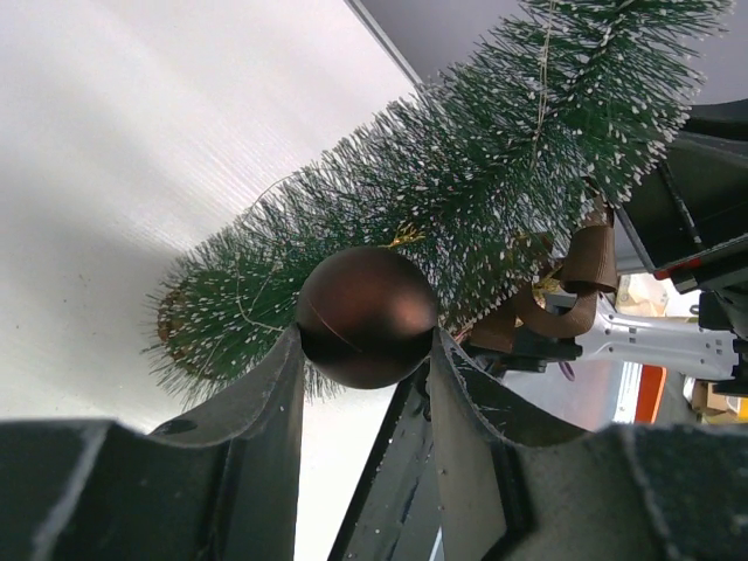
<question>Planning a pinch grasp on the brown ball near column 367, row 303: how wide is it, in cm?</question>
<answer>4.7 centimeters.</answer>
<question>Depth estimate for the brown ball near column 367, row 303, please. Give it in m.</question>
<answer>0.142 meters.</answer>
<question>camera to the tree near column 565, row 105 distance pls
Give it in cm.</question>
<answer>16.0 centimeters.</answer>
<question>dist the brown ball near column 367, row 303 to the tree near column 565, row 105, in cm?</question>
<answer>10.0 centimeters.</answer>
